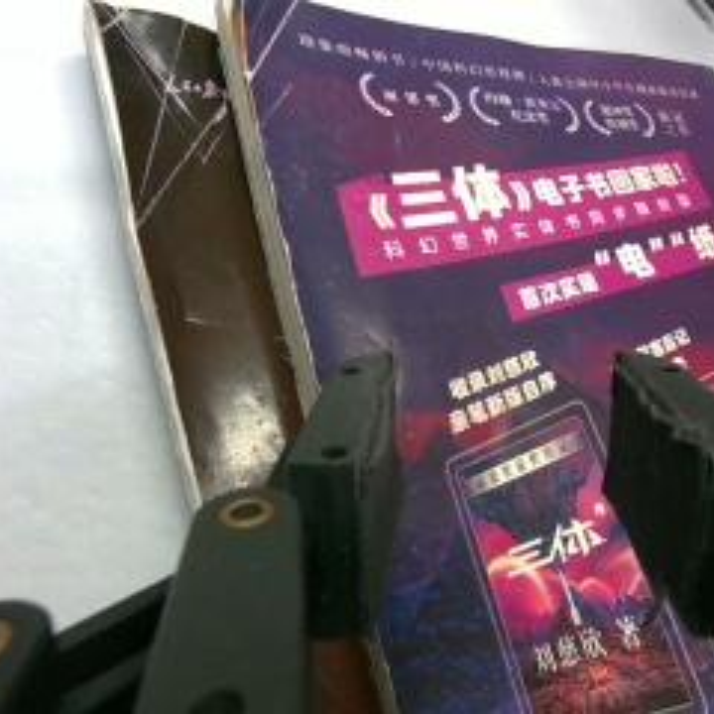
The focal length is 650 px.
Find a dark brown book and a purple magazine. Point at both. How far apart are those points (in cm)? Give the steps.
Dark brown book: pixel (194, 298), depth ~ 13.2 cm
Purple magazine: pixel (536, 236), depth ~ 17.0 cm
Difference across the image ~ 7.8 cm
Depth difference = 17.0 - 13.2 = 3.8 cm
Distance = sqrt(difference across the image**2 + depth difference**2) = sqrt(7.8**2 + 3.8**2) = 8.7 cm
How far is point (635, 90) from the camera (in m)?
0.216
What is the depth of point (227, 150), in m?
0.152
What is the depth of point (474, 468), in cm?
13.5
